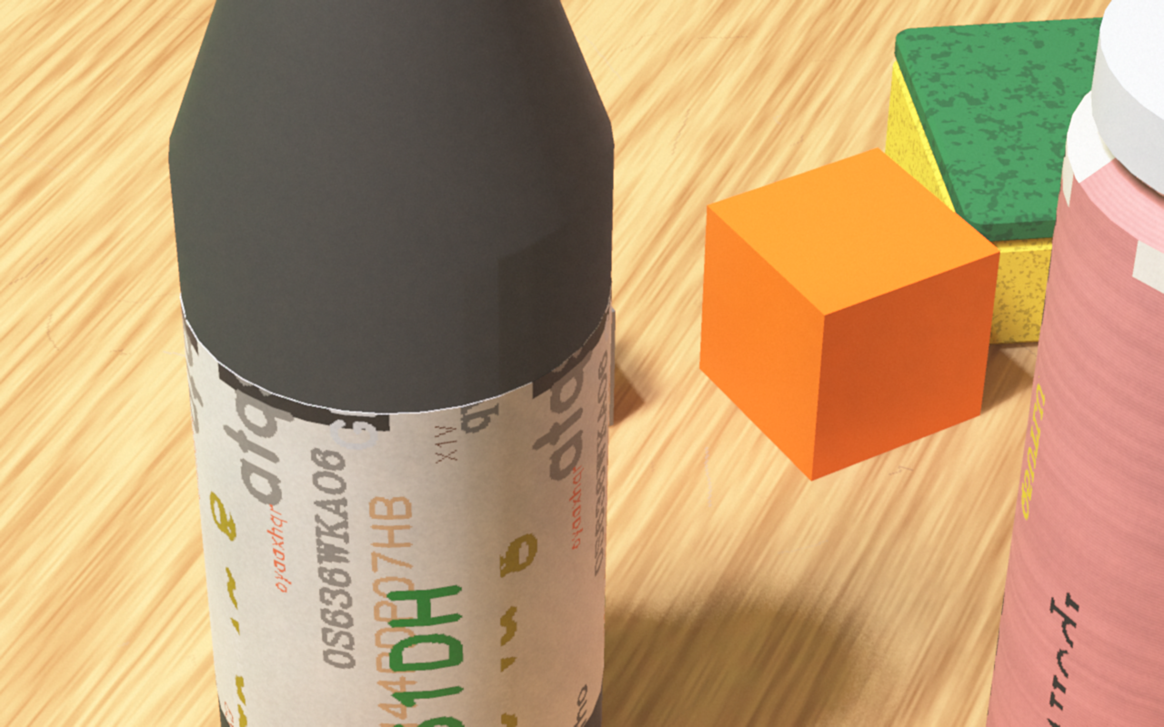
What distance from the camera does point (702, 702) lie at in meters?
0.50

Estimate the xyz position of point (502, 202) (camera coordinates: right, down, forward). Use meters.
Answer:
(-0.010, -0.021, 0.370)

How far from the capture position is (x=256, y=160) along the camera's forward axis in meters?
0.37

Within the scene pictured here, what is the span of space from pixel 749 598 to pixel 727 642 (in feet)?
0.04

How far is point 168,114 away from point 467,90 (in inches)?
11.52

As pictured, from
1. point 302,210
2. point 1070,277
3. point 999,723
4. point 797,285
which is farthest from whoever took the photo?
point 797,285

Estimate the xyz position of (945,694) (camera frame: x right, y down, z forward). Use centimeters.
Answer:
(6.3, 5.8, 50.5)

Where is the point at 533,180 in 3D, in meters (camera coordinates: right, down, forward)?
(-0.006, -0.023, 0.372)

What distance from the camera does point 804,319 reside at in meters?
0.53

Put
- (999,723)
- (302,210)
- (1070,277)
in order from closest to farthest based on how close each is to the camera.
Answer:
(302,210)
(1070,277)
(999,723)

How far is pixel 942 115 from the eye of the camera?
589 mm

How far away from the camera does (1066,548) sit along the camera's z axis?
1.421 ft

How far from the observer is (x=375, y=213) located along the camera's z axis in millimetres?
365

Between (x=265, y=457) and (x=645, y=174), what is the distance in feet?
0.81

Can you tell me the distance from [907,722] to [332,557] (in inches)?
5.48

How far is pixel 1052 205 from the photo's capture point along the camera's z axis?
56.5 cm

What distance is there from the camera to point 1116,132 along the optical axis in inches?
15.55

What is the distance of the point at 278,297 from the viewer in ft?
1.23

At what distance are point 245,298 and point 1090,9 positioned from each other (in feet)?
1.17

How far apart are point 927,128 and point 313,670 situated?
226mm

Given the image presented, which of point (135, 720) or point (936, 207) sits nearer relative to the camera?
point (135, 720)

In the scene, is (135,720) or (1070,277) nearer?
(1070,277)
